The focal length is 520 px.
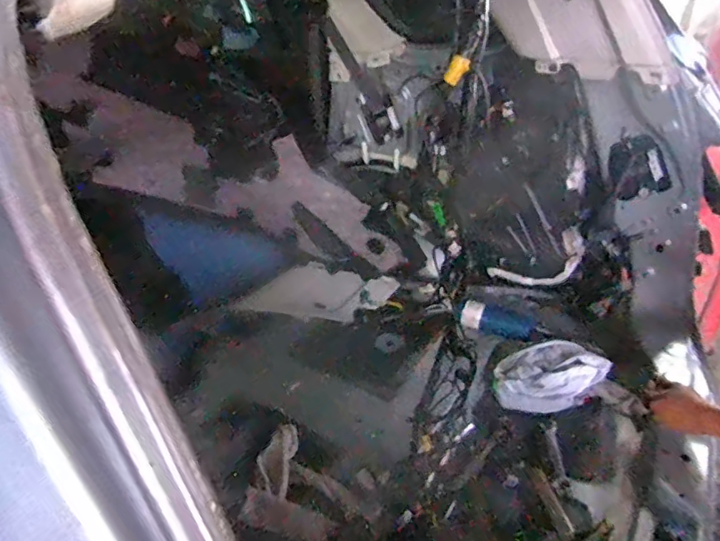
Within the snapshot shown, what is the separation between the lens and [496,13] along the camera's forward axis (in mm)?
1079

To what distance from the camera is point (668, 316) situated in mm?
1166

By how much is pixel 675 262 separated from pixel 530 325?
0.344 metres

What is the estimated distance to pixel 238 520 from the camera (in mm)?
869

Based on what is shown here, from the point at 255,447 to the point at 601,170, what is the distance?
93.1cm

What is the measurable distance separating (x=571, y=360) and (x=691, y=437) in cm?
24.9

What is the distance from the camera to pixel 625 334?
1.237 meters

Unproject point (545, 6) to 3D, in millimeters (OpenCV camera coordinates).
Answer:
(357, -508, 999)

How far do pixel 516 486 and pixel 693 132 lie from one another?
0.758 metres

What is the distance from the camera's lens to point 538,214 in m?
1.296

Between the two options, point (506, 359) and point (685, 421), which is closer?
point (685, 421)

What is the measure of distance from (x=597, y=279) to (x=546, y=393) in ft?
1.145

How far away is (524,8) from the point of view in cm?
102.6

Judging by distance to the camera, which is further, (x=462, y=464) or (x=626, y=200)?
(x=626, y=200)

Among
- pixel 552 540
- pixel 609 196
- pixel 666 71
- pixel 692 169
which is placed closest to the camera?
pixel 552 540

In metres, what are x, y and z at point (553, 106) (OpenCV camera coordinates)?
(0.424, -0.360, 1.141)

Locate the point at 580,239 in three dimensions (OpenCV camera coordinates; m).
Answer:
(0.531, -0.074, 1.254)

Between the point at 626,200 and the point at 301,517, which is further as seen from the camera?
the point at 626,200

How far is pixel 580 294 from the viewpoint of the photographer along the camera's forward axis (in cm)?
130.6

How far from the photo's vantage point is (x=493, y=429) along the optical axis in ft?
3.583

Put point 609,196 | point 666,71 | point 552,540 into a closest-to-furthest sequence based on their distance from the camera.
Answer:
point 552,540 → point 666,71 → point 609,196

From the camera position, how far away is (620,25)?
947 mm

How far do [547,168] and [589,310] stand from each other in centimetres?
36.6
